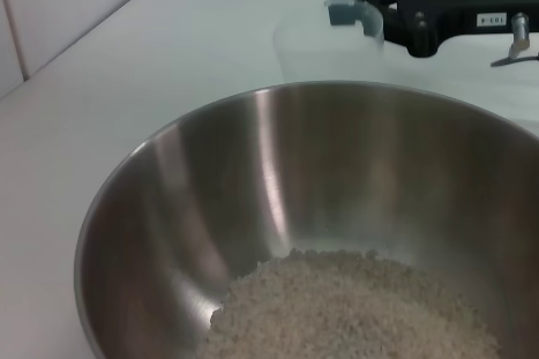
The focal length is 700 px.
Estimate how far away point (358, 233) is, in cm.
39.5
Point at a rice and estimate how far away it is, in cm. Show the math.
Pixel: (330, 314)
Edge pixels: (214, 315), (477, 315)
Size in pixels = 477 − 214 = 263 px
True size ≈ 13.1 cm
Depth = focal length × true size / size in pixels = 700 × 13.1 / 263 = 34.9 cm
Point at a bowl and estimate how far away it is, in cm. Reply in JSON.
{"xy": [417, 177], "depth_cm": 38.7}
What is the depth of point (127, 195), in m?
0.33
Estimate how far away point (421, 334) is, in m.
0.35
